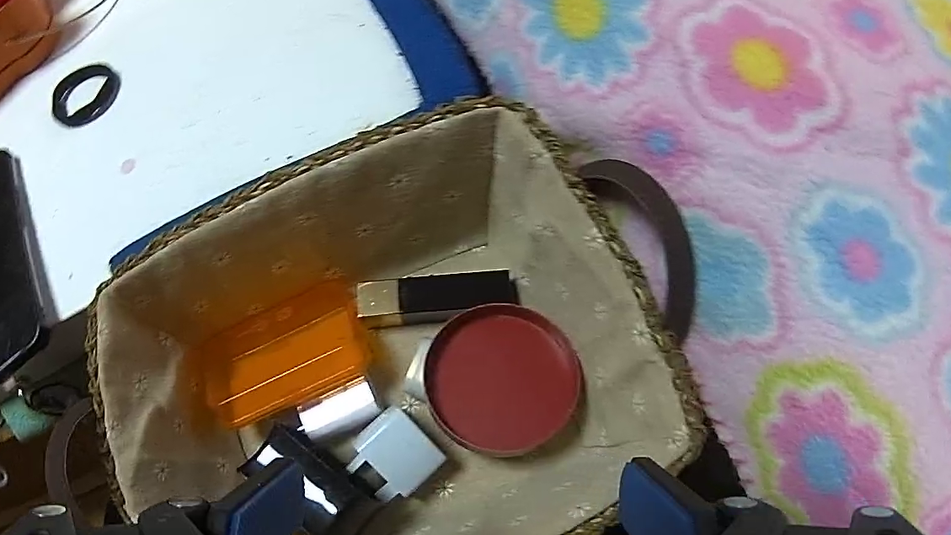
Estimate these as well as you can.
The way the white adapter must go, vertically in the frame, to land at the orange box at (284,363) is up.
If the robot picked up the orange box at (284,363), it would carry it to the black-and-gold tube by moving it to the right in the frame.
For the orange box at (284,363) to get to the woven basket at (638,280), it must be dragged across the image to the right.
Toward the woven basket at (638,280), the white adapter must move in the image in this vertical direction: up.
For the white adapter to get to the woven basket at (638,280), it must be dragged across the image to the right.
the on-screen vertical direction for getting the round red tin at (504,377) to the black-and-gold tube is up
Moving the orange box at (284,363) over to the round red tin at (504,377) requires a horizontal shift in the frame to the right.
